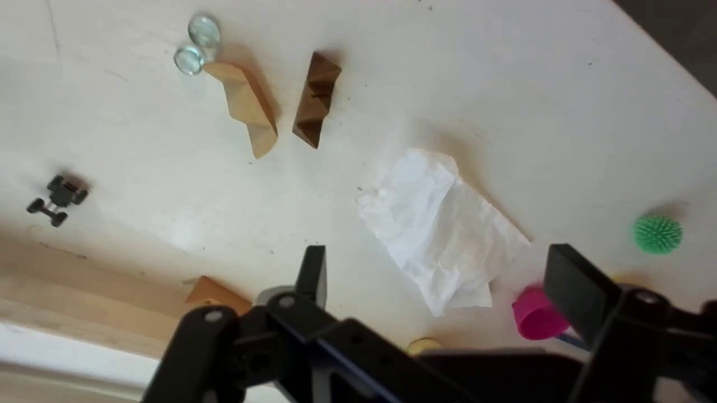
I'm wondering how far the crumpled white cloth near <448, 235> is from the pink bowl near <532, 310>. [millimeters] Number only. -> 136
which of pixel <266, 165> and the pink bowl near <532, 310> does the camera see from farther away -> pink bowl near <532, 310>
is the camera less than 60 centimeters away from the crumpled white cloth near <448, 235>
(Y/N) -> Y
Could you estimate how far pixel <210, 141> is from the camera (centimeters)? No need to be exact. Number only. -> 32
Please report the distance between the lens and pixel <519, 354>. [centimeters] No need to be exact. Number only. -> 10
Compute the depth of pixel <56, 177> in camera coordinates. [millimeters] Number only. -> 321
